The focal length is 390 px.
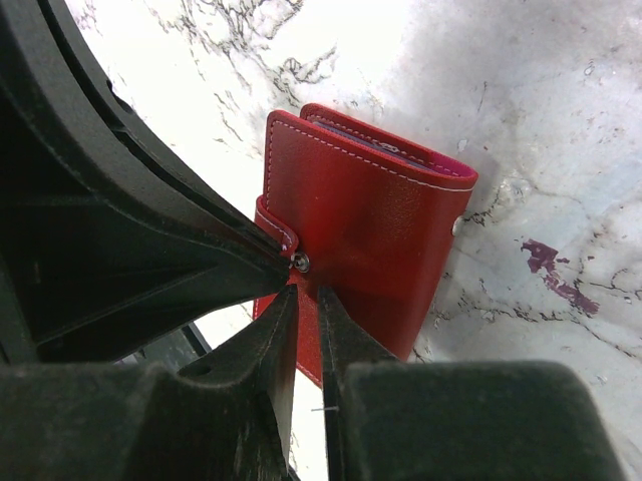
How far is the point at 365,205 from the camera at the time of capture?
123 millimetres

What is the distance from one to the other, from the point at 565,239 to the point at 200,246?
0.099 metres

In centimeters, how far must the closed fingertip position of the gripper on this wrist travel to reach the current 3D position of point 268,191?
4.3

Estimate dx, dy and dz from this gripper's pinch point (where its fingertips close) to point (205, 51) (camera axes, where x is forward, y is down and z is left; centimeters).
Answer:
(4.3, -11.4, 5.3)

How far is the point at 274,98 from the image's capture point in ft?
0.550

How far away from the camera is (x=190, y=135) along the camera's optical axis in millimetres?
222

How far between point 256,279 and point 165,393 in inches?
3.70

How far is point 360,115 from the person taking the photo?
140 millimetres

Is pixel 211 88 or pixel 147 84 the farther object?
pixel 147 84

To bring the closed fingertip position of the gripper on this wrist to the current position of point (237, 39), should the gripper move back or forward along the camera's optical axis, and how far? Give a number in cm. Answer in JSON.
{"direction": "forward", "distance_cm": 2.4}

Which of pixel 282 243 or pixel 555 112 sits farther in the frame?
pixel 282 243

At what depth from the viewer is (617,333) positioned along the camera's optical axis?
0.337 feet

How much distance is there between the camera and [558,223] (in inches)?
4.15

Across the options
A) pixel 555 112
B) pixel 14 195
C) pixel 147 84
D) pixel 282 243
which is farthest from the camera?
pixel 147 84

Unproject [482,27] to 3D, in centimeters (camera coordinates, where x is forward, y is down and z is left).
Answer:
(10.5, -5.8, -4.3)

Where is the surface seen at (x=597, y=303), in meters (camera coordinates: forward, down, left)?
(0.104, 0.016, -0.073)

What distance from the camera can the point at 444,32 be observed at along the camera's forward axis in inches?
4.43

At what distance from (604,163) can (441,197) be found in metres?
0.039

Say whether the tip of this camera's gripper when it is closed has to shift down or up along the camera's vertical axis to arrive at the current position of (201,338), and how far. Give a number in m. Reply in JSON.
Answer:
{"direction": "down", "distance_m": 0.054}

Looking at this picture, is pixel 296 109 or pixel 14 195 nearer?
pixel 14 195

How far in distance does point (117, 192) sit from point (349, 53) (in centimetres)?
9.8

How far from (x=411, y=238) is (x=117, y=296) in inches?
3.24

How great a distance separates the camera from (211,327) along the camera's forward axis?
270mm

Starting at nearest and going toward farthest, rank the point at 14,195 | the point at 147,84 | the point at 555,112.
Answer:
the point at 14,195 < the point at 555,112 < the point at 147,84

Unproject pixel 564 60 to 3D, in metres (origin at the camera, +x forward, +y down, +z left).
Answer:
(0.095, -0.045, -0.059)

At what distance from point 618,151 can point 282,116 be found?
0.097 metres

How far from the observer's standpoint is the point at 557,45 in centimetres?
9.5
